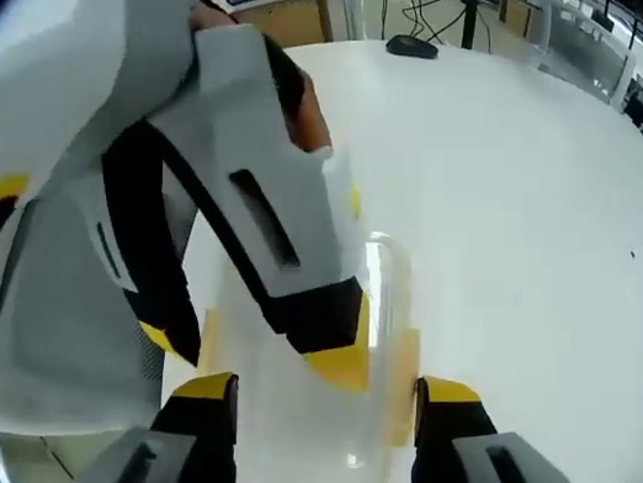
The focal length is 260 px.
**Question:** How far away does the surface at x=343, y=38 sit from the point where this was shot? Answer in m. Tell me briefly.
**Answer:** The surface at x=343, y=38 sits 1.473m from the camera.

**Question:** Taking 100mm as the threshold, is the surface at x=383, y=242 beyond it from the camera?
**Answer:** Yes

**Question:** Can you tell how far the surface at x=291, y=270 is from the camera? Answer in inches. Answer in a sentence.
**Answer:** Relative to the camera, the surface at x=291, y=270 sits at a depth of 2.6in.

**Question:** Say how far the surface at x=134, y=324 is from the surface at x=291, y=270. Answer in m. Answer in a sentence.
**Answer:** In the real scene, the surface at x=134, y=324 and the surface at x=291, y=270 are separated by 0.252m, point to point.

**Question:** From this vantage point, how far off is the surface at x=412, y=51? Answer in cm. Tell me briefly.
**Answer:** From the lens, the surface at x=412, y=51 is about 36.5cm away.

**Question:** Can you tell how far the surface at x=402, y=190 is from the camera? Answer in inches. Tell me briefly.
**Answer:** The depth of the surface at x=402, y=190 is 9.6in.

